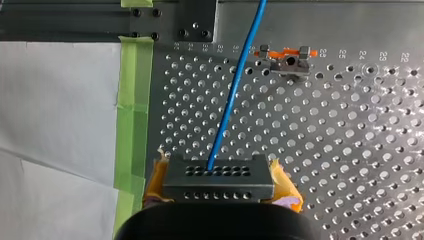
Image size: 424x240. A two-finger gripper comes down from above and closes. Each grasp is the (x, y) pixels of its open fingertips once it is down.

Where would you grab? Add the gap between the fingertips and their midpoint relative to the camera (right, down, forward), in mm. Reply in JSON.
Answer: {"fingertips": [[287, 80], [290, 36]], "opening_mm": 31, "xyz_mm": [55, -50, 218]}

